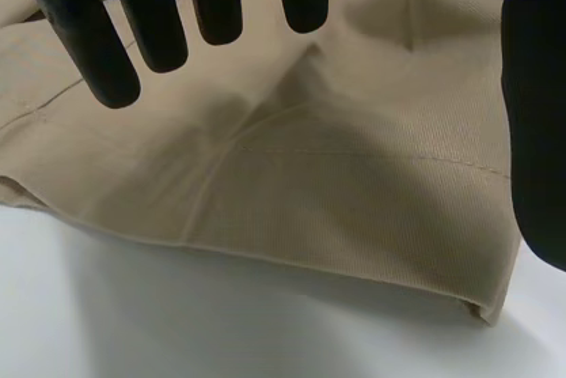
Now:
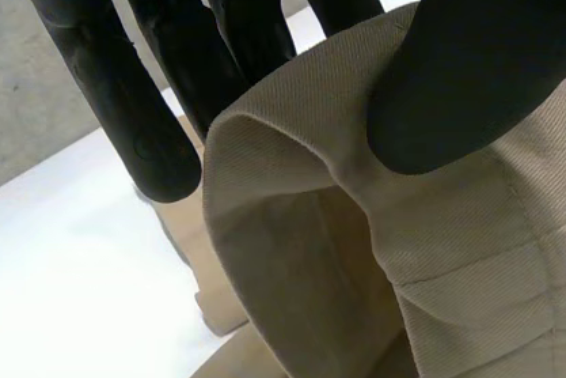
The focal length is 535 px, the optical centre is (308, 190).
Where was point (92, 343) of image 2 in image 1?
out of view
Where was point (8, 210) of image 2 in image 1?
out of view
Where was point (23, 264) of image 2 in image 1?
out of view
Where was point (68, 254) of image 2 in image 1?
out of view
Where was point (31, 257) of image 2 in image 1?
out of view
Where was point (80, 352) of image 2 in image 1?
out of view
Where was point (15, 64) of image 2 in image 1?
out of view
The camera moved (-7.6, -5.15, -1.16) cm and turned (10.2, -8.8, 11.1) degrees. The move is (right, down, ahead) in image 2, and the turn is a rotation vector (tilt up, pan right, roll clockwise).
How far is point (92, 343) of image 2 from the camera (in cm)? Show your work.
Same point in image 1: out of view, so can't triangulate
Depth by eye ~ 34.2 cm
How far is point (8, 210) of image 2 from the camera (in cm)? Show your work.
Same point in image 1: out of view, so can't triangulate
Depth by eye ~ 62.3 cm
